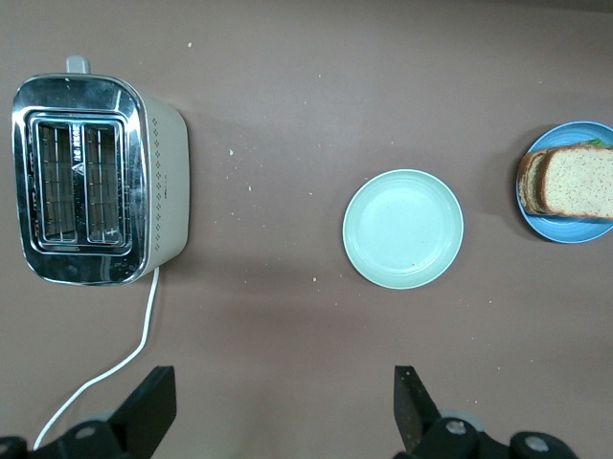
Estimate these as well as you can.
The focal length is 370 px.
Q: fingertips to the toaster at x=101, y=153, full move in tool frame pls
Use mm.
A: Left by 241 mm / up by 133 mm / forward by 290 mm.
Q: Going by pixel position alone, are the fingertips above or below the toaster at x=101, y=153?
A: Below.
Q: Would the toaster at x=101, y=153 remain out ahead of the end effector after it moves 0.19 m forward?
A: Yes.
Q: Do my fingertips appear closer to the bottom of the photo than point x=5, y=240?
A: Yes.
